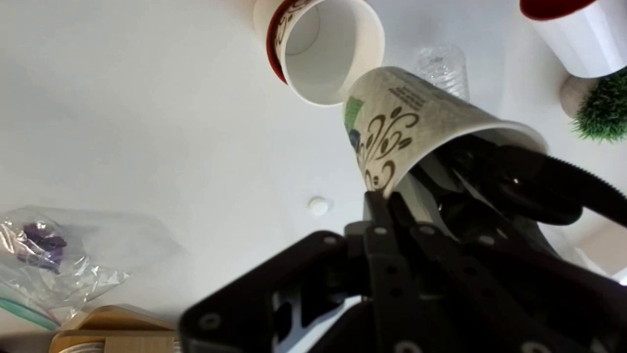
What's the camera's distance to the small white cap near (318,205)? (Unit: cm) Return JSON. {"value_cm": 56}
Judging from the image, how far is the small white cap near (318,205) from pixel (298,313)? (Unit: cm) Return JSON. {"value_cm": 45}
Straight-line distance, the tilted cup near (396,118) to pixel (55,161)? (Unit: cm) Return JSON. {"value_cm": 39}
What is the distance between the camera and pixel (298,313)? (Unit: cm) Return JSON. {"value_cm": 11}
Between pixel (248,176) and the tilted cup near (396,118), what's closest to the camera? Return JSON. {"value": "tilted cup near (396,118)"}
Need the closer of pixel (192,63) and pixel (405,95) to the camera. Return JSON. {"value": "pixel (405,95)"}
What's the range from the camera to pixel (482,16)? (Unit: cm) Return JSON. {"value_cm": 47}
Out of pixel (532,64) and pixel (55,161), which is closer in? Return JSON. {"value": "pixel (55,161)"}
